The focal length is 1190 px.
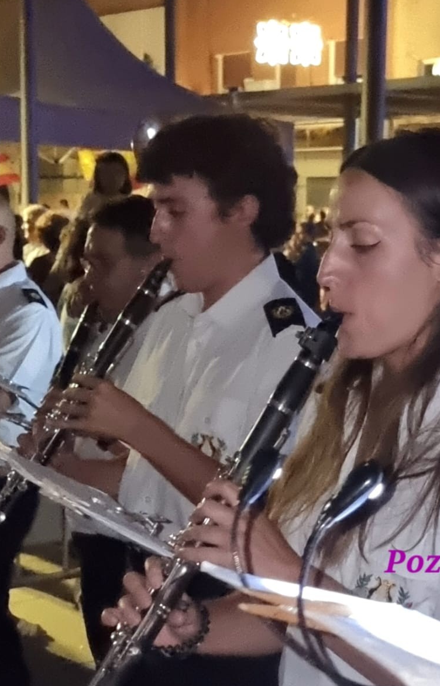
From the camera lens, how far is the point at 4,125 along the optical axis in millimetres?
9751

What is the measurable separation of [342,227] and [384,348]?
0.17 meters

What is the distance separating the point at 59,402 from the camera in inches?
91.5

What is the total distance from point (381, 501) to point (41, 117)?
8405 mm

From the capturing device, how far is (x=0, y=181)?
15004mm

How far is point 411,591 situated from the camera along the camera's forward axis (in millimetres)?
1494

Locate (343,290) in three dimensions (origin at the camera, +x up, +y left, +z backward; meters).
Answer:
(0.07, -0.16, -1.57)

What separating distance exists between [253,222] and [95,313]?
3.49 feet

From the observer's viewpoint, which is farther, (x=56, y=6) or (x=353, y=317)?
(x=56, y=6)

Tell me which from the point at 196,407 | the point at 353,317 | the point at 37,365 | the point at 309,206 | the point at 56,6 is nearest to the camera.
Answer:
the point at 353,317

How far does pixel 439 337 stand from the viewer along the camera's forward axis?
1555mm

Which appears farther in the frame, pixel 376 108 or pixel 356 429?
pixel 376 108

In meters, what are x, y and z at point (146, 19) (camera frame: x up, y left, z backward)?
(6.35, 1.44, -24.23)

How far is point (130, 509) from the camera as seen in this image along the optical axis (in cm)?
243

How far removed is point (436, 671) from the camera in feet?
2.97

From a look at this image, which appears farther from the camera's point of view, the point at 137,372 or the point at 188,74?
the point at 188,74

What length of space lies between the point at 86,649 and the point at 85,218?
195 cm

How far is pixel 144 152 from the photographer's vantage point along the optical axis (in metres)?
2.49

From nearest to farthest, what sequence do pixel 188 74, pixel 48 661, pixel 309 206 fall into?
pixel 48 661 → pixel 309 206 → pixel 188 74

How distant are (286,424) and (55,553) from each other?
489 cm

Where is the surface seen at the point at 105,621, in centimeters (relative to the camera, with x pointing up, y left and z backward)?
(-45, 19, -193)

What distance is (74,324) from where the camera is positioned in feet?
17.3

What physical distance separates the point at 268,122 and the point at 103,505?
121 cm
